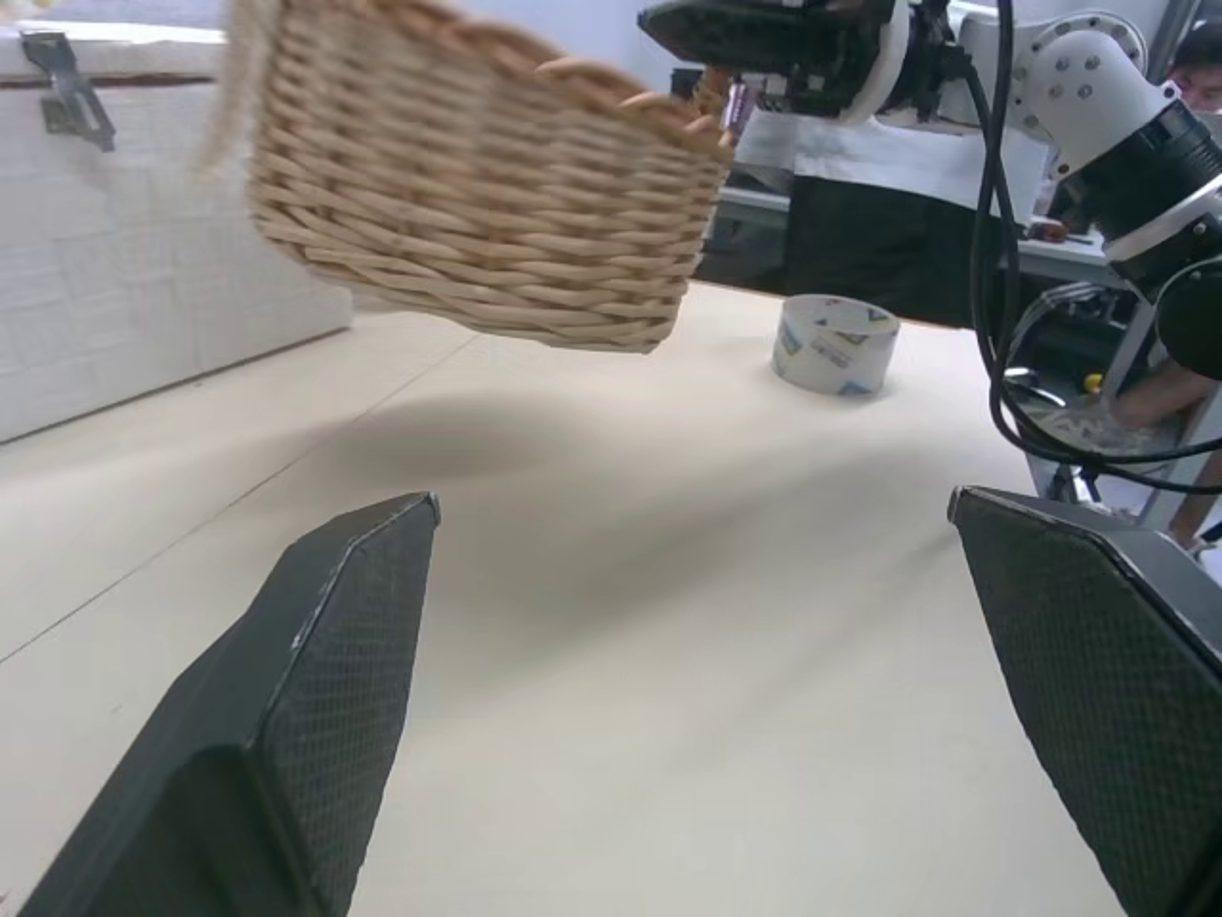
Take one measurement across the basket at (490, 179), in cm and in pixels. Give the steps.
Actual size: about 17.2 cm
Edge pixels: (260, 98), (697, 253)
Size in pixels = sqrt((697 - 260)^2 + (253 - 98)^2) = 464 px
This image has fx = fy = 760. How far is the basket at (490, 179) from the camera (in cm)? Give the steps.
Distance = focal length * actual size / size in pixels = 760 * 17.2 / 464 = 28.2 cm
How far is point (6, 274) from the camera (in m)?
0.359
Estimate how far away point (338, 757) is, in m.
0.066
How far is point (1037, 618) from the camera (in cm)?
8.1
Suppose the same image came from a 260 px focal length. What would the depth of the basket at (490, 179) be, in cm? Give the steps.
Distance = focal length * actual size / size in pixels = 260 * 17.2 / 464 = 9.6 cm
